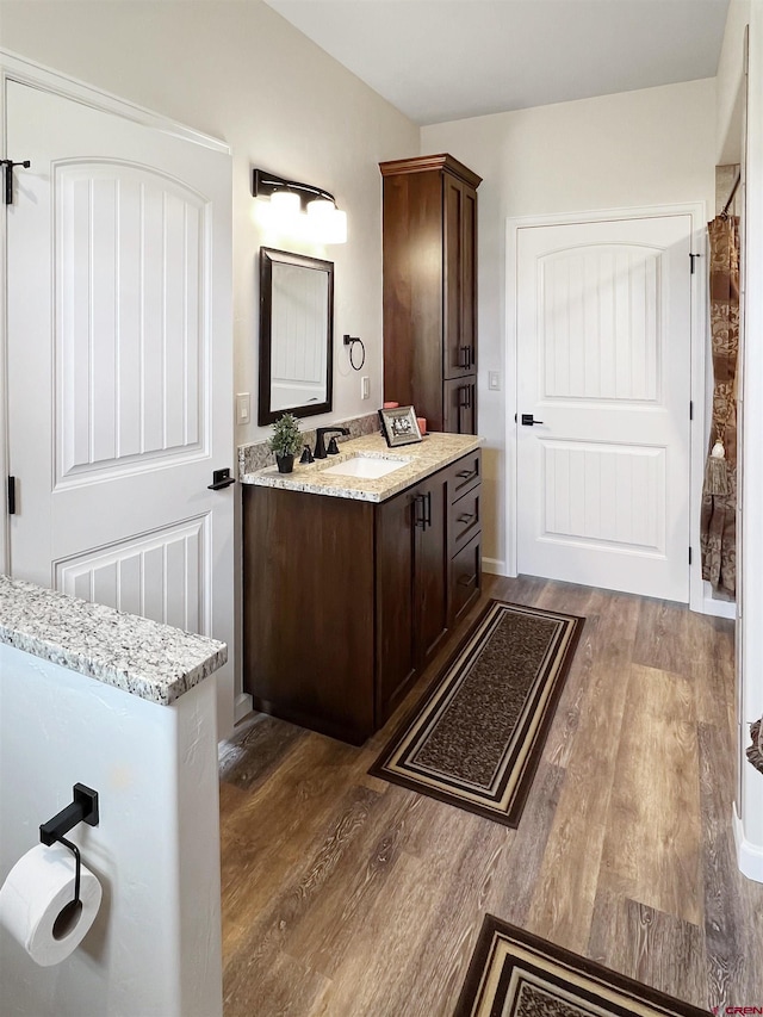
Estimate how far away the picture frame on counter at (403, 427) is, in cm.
328.3
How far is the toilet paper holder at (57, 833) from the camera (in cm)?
105.6
